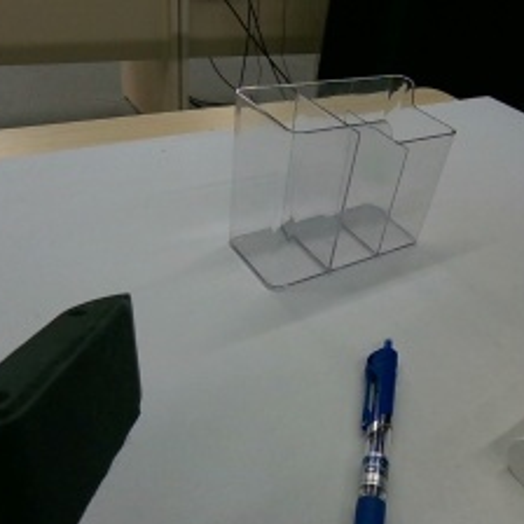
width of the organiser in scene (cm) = 13.1
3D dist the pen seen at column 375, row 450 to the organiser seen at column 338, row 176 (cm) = 14.1
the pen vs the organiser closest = pen
